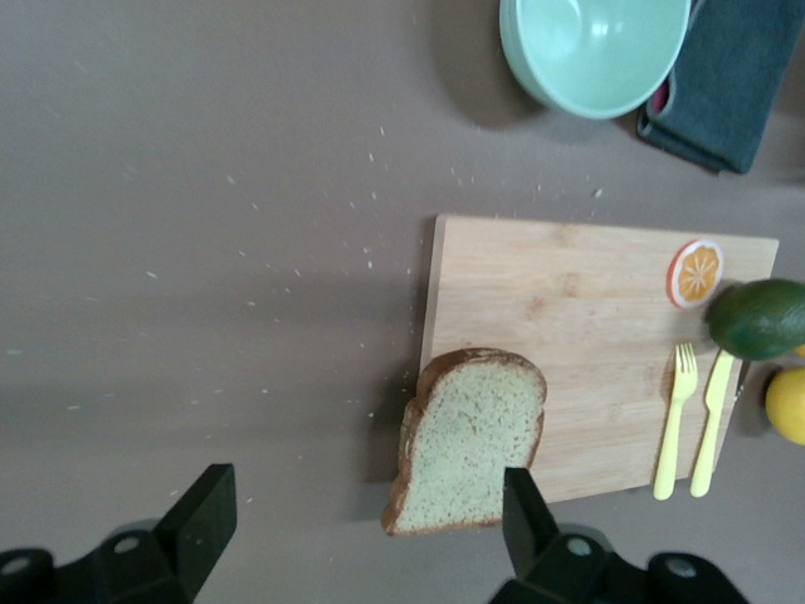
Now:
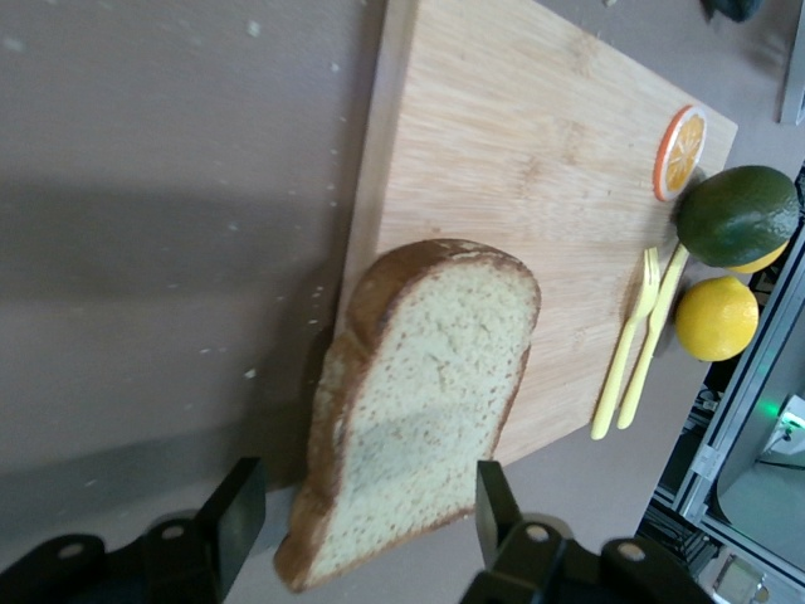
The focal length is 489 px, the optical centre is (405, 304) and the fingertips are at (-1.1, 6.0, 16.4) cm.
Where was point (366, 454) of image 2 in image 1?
[425, 463]
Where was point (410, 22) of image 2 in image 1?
[440, 250]
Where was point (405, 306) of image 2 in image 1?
[441, 385]
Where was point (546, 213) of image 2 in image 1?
[555, 327]
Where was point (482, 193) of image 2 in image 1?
[499, 321]
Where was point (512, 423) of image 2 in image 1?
[554, 468]
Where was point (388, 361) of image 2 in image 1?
[434, 413]
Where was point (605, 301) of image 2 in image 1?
[639, 384]
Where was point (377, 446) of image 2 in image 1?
[432, 459]
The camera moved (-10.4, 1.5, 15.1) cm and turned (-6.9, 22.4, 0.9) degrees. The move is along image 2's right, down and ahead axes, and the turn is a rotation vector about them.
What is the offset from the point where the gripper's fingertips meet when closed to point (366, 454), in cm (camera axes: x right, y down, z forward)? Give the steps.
In image 1: (425, 463)
Lens distortion: small
With the camera's turn undone = (425, 463) rotated by (6.9, -22.4, -0.9) degrees = (231, 408)
Disparity in x = 231 - 366 = -135 px
Pixels from centre = 231 - 405 = -174 px
Depth = (focal length * move right - pixels from centre * move ahead) / disparity = (489 * (-10.4) - (-174) * 15.1) / (-135) = (-5085.6 - (-2627.4)) / (-135) = -2458.2 / (-135) = 18.2 cm
Right of the camera = (x - centre x) * depth / focal length = (366 - 405) * 18.2 / 489 = -1.5 cm
Down from the camera = (y - centre y) * depth / focal length = (454 - 304) * 18.2 / 489 = 5.6 cm
Offset = (right, down, depth) - fingertips = (-1.5, 5.6, 18.2) - (-1.1, 6.0, 16.4) = (-0.4, -0.4, 1.8) cm
Is that point where the fingertips would close? no
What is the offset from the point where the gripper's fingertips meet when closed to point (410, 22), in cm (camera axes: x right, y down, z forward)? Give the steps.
In image 1: (440, 250)
Lens distortion: small
With the camera's turn undone = (440, 250) rotated by (6.9, -22.4, -0.9) degrees = (240, 185)
Disparity in x = 240 - 410 = -170 px
Pixels from centre = 240 - 405 = -165 px
Depth = (focal length * move right - pixels from centre * move ahead) / disparity = (489 * (-10.4) - (-165) * 15.1) / (-170) = (-5085.6 - (-2491.5)) / (-170) = -2594.1 / (-170) = 15.3 cm
Right of the camera = (x - centre x) * depth / focal length = (410 - 405) * 15.3 / 489 = 0.2 cm
Down from the camera = (y - centre y) * depth / focal length = (22 - 304) * 15.3 / 489 = -8.8 cm
Offset = (right, down, depth) - fingertips = (0.2, -8.8, 15.3) - (-1.1, 6.0, 16.4) = (1.3, -14.8, -1.1) cm
Is that point where the fingertips would close? no
